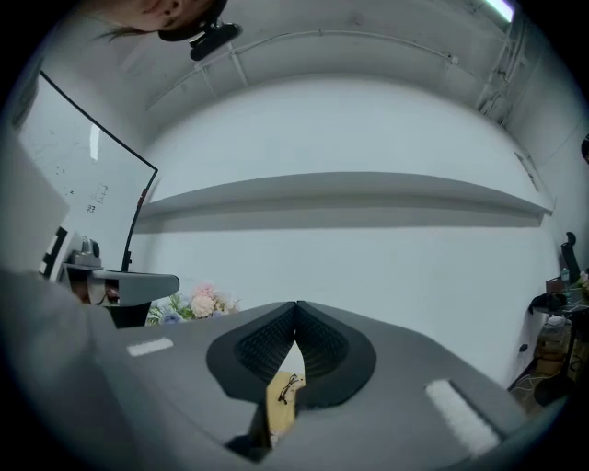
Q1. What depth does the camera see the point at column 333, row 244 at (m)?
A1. About 0.548 m from the camera.

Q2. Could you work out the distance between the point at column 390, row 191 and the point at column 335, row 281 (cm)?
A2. Approximately 46.1 cm.

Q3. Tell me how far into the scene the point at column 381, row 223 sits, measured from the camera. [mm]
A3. Roughly 543 mm.

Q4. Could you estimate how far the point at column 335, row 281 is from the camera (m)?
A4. Its depth is about 0.495 m.

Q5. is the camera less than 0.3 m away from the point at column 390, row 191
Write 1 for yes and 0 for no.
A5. 0

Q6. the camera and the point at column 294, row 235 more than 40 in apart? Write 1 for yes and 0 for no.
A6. 0

